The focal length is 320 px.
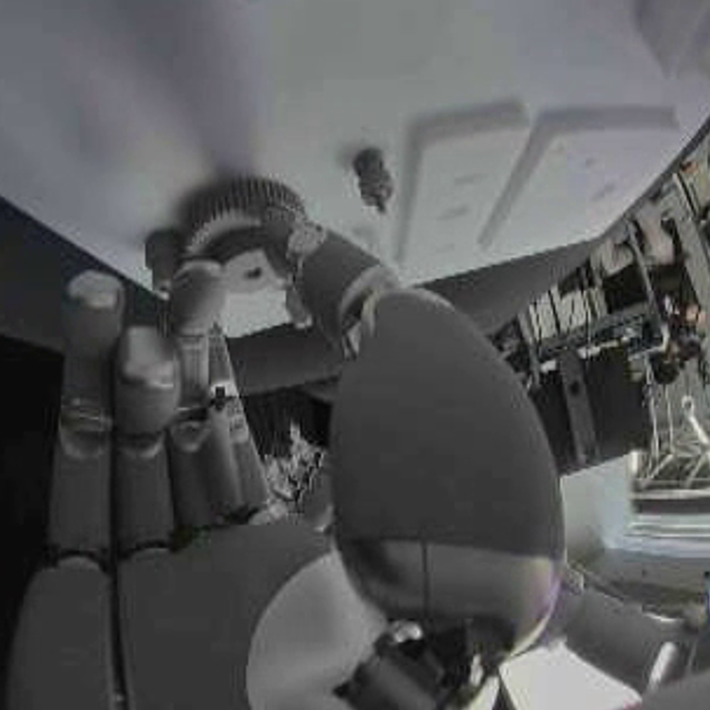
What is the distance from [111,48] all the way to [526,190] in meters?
0.196

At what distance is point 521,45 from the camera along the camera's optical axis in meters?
0.081

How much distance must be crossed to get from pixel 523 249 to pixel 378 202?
0.195 m

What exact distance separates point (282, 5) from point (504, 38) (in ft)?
0.231

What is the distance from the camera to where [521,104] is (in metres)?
0.106

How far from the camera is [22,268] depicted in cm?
10.3

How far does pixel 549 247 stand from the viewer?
0.265 metres

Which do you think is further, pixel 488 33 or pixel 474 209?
pixel 474 209

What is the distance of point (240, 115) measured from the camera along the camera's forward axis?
87mm

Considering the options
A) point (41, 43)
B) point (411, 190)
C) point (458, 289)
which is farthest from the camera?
point (458, 289)

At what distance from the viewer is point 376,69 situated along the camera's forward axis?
86 millimetres

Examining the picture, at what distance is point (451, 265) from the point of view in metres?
0.254

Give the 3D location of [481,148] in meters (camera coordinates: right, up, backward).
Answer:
(0.058, 0.069, -0.124)

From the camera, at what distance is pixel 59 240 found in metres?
0.101

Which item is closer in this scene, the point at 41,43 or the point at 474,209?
the point at 41,43

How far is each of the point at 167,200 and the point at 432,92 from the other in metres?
0.109

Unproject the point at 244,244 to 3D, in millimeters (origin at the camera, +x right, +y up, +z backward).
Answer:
(-45, 37, -122)

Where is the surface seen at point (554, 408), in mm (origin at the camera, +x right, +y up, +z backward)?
(827, -178, -1196)

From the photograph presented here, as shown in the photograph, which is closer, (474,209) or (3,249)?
(3,249)

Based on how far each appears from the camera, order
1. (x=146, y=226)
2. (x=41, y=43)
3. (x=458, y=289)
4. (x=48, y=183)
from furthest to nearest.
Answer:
(x=458, y=289), (x=146, y=226), (x=48, y=183), (x=41, y=43)

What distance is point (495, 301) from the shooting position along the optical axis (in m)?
0.426

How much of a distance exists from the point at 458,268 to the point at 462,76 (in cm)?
17.7

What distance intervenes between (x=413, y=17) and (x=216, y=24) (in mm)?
54
